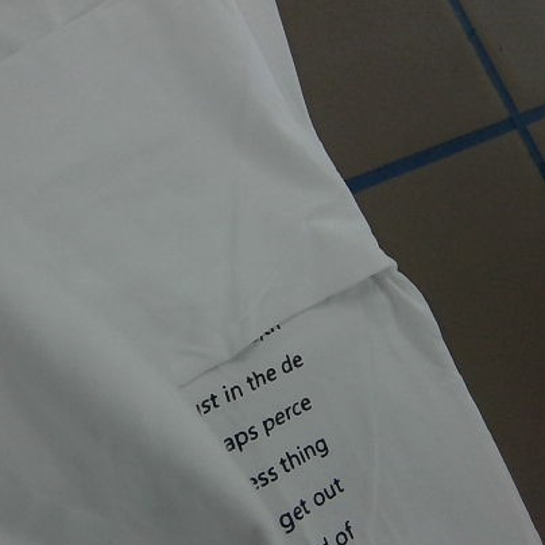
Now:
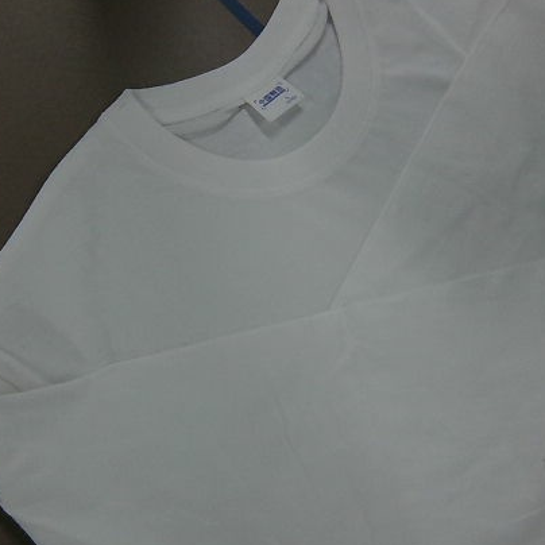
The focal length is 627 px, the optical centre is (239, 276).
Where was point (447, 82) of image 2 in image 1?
[17, 48]
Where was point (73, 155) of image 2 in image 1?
out of view
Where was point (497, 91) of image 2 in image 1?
[78, 81]
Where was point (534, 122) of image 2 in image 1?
[107, 133]
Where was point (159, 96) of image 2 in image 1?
out of view
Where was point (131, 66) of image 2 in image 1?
out of view
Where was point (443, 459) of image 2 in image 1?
out of view
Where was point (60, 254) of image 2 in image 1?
out of view
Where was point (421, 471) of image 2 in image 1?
out of view
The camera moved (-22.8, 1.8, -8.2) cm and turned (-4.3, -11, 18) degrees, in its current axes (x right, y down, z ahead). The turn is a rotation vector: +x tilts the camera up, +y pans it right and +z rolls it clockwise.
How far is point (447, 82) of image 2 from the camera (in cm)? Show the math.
Match in image 1: (17, 48)
Lens distortion: small
Corrected for the turn = (17, 48) rotated by (4.3, 11, -18) degrees = (76, 69)
Shift in x = 76 - 447 = -371 px
Pixels from centre = 76 - 239 = -163 px
Depth = (focal length × move right - pixels from centre × move ahead) / shift = (627 × (-22.8) - (-163) × (-8.2)) / (-371) = (-14295.6 - 1336.6) / (-371) = -15632.2 / (-371) = 42.1 cm
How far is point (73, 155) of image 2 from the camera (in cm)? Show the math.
Match in image 1: out of view, so can't triangulate
Estimated depth ≈ 37.4 cm
